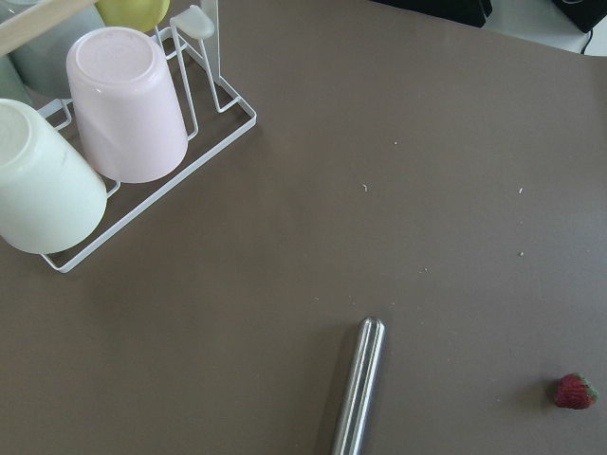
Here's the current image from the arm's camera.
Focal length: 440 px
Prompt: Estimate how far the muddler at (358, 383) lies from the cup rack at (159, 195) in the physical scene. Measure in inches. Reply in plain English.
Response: The 3D distance between the cup rack at (159, 195) and the muddler at (358, 383) comes to 10.0 in.

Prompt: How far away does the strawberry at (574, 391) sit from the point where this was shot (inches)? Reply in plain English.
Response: The scene depth at the strawberry at (574, 391) is 15.4 in.

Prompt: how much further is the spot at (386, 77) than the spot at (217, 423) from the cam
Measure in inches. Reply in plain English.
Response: The depth offset of the spot at (386, 77) relative to the spot at (217, 423) is 5.8 in.

